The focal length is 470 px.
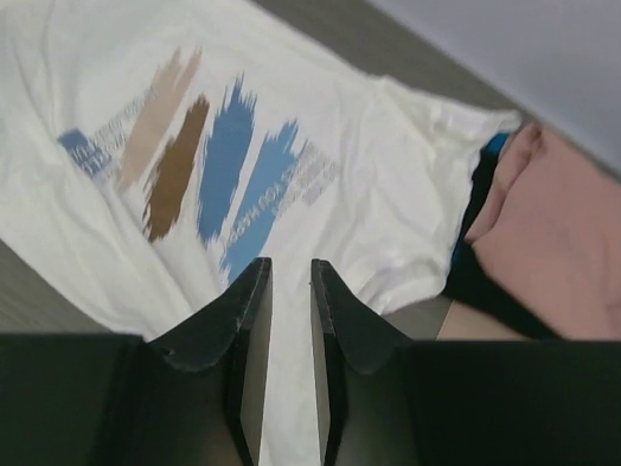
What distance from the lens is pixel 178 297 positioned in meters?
0.43

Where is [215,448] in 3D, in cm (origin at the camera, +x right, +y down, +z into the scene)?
(-1.3, 3.0, 6.5)

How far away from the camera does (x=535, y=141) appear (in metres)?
0.54

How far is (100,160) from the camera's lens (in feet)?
1.51

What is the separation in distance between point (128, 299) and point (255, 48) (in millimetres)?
330

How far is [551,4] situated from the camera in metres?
0.53

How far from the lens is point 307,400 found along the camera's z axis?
43.1cm

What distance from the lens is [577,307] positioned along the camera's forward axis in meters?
0.47

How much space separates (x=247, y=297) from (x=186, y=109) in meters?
0.44

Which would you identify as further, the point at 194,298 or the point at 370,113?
the point at 370,113

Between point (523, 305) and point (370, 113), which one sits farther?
point (370, 113)

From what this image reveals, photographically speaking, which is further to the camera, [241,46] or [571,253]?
[241,46]

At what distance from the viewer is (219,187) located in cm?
48.3

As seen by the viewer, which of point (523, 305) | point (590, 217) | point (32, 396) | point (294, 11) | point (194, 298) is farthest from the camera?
point (294, 11)

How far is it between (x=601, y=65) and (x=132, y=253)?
0.58 meters

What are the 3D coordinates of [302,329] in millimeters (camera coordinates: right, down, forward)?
(-8, 92, 454)

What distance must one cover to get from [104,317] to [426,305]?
1.041 feet

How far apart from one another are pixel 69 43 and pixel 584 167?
602 millimetres

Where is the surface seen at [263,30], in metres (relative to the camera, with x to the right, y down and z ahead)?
(-0.059, -0.253, 0.566)

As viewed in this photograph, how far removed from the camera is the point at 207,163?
0.49 m

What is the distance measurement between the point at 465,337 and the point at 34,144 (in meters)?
0.48

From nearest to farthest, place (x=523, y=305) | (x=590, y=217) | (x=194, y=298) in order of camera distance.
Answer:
(x=194, y=298), (x=523, y=305), (x=590, y=217)

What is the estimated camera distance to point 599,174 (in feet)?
1.79
